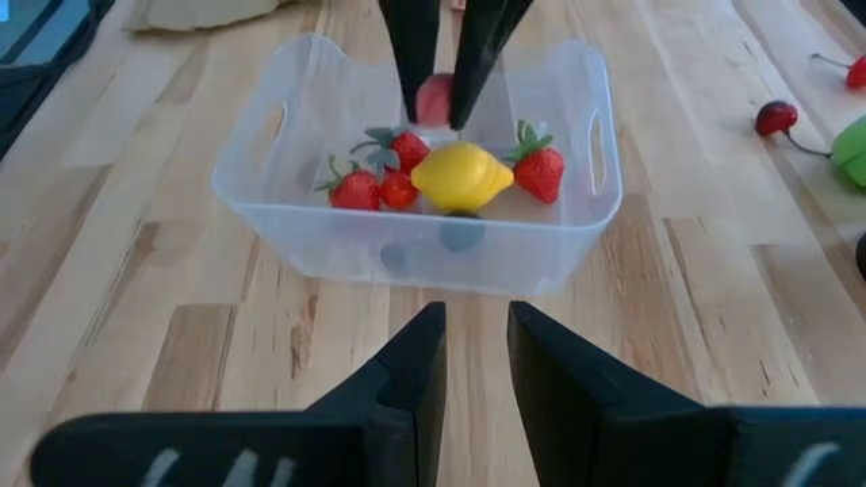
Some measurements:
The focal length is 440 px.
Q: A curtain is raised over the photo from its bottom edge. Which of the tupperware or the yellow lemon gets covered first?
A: the yellow lemon
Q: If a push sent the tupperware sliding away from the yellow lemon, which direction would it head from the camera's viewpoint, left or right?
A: left
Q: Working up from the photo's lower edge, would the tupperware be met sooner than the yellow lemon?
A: no
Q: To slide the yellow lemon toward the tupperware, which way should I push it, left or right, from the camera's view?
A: left
